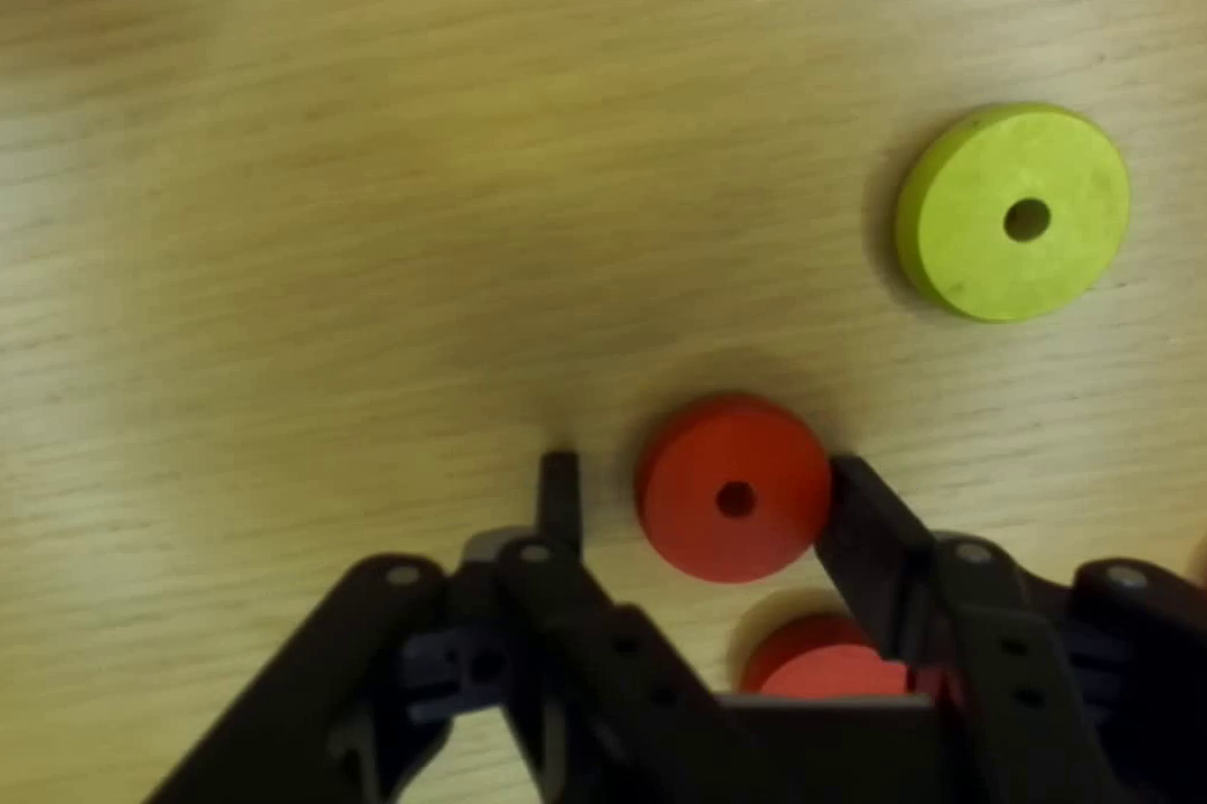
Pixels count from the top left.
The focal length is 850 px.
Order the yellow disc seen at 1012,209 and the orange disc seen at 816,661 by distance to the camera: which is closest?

The yellow disc is in front.

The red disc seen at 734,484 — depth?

Looks like 15.7cm.

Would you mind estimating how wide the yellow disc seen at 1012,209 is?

3.7cm

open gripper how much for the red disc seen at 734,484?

It measures about 3.5cm.

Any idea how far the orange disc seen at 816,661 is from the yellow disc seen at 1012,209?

9.4cm or so.

